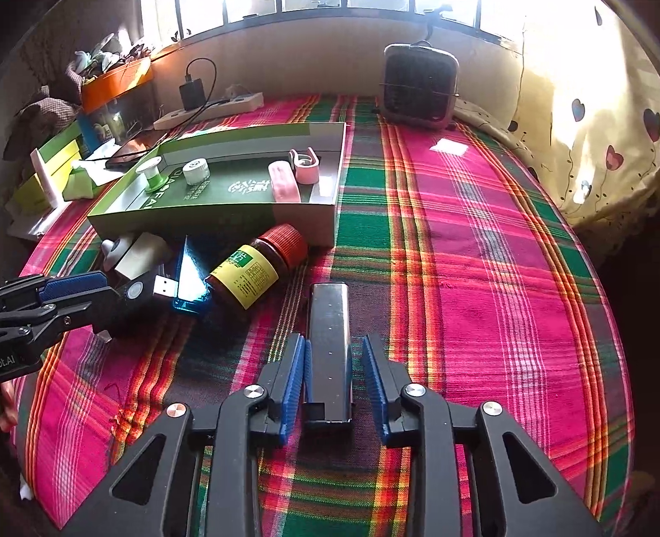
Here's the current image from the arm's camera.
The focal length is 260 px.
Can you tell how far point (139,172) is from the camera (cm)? 21.3 cm
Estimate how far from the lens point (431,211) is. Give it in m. 0.198 m
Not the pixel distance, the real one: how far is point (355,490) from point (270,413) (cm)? 6.0 cm
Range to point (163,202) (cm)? 22.1 cm
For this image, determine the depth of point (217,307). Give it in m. 0.144 m
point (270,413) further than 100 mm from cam No
